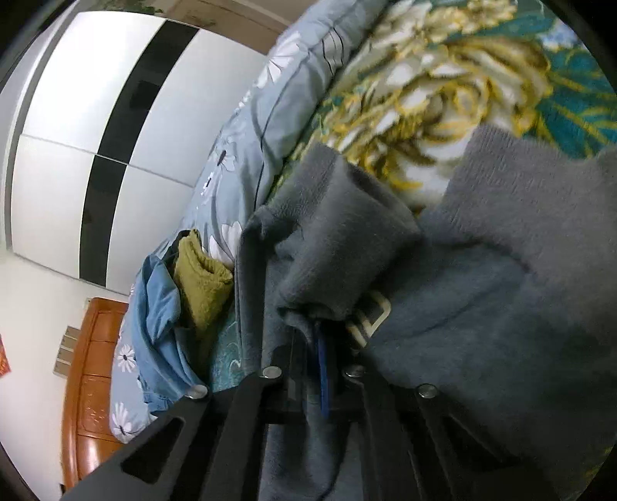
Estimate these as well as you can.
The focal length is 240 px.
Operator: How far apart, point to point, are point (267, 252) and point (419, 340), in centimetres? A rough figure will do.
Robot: 10
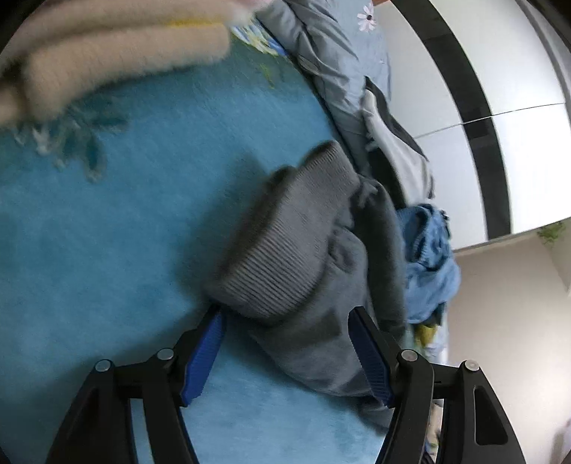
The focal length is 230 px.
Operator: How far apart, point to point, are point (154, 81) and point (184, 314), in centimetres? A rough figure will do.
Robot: 15
